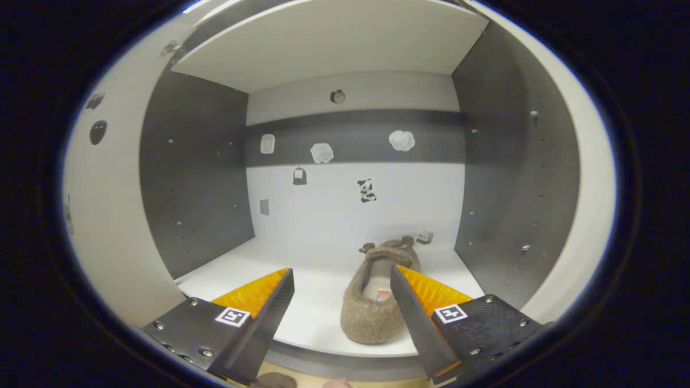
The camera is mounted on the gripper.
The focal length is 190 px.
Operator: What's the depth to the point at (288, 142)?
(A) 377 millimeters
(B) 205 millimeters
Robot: (A) 377 millimeters
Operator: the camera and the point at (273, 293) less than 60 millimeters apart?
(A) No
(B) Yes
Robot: (A) No
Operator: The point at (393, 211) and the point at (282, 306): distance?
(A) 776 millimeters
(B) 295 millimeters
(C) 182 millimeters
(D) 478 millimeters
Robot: (B) 295 millimeters
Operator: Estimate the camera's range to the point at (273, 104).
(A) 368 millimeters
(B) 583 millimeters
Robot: (A) 368 millimeters
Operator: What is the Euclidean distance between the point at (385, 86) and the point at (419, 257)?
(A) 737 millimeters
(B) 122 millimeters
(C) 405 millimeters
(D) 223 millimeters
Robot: (C) 405 millimeters
